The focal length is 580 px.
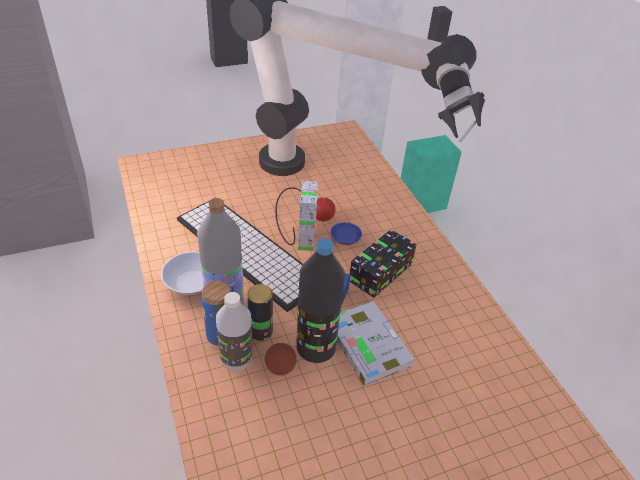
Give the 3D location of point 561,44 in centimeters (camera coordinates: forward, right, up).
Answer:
(459.5, 191.9, 155.4)

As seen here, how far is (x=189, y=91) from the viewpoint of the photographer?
3725mm

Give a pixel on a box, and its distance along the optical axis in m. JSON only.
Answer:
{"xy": [382, 263], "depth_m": 1.372}

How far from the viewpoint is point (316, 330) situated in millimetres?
1166

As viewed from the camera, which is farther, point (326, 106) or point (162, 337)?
point (326, 106)

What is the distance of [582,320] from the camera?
2.48 m

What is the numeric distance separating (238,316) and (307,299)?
0.14 meters

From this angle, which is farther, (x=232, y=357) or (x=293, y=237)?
(x=293, y=237)

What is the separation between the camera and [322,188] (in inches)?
66.54

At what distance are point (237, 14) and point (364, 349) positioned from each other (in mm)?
892

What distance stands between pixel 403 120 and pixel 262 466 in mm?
2865

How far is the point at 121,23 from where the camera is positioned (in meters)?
4.42

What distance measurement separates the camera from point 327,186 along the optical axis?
5.573 ft

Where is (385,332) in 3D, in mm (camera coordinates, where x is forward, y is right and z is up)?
(1281, 145, -205)

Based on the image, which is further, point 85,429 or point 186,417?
point 85,429

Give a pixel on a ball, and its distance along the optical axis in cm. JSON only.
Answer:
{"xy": [280, 359], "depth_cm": 117.1}

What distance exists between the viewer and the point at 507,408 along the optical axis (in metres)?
1.19

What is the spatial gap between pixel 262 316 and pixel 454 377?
0.43 m

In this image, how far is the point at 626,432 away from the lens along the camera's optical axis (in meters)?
2.10
